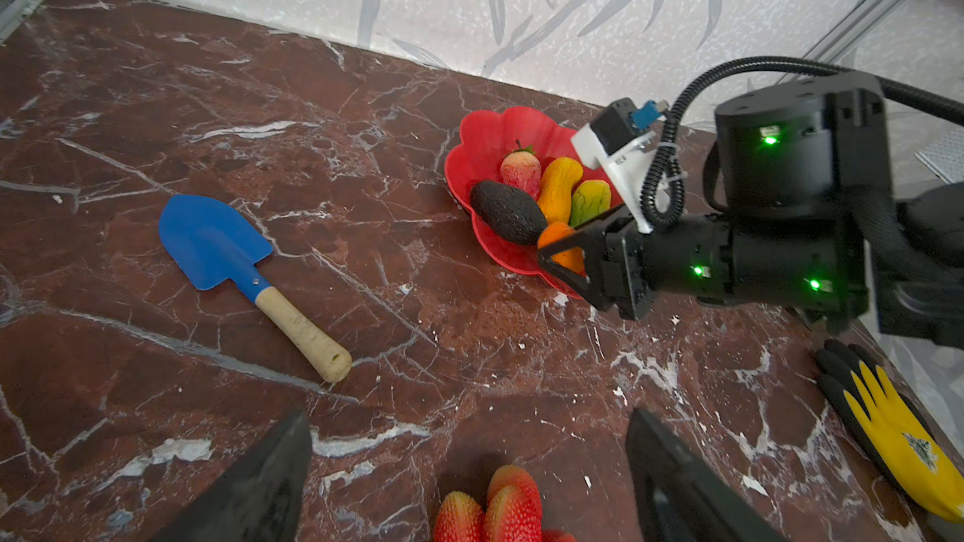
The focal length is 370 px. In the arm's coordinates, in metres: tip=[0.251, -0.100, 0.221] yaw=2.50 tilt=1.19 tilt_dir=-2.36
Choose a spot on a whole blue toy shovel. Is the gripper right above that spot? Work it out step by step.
Whole blue toy shovel: pixel (211, 240)
Spot straight below the gripper: (353, 506)
Gap right in the picture ≈ -0.147 m
Gap up in the picture ≈ 0.166 m
Picture right, in the arm's axes = (cos(yaw), sin(yaw)) = (cos(2.50), sin(2.50)) = (-0.801, 0.598)
Picture up, in the arm's axes = (-sin(yaw), cos(yaw)) = (-0.598, -0.801)
Move = gap right · picture right + gap up · picture up = -0.147 · (-0.801, 0.598) + 0.166 · (-0.598, -0.801) = (0.018, -0.221) m
Goal = tip + move = (0.251, -0.100) + (0.018, -0.221) = (0.269, -0.321) m
Distance to move = √(0.018² + (-0.221)²) = 0.222 m
Lined up (within 0.02 m)? 0.222 ≥ 0.02, so no
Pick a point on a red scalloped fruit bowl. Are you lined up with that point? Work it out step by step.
Red scalloped fruit bowl: pixel (489, 133)
Spot straight below the gripper: (353, 506)
Gap right in the picture ≈ 0.096 m
Gap up in the picture ≈ 0.358 m
Picture right, in the arm's axes = (cos(yaw), sin(yaw)) = (cos(2.50), sin(2.50)) = (-0.801, 0.598)
Picture up, in the arm's axes = (-sin(yaw), cos(yaw)) = (-0.598, -0.801)
Move = gap right · picture right + gap up · picture up = 0.096 · (-0.801, 0.598) + 0.358 · (-0.598, -0.801) = (-0.291, -0.229) m
Goal = tip + move = (0.251, -0.100) + (-0.291, -0.229) = (-0.040, -0.329) m
Distance to move = √((-0.291)² + (-0.229)²) = 0.370 m
Lined up (within 0.02 m)? 0.370 ≥ 0.02, so no
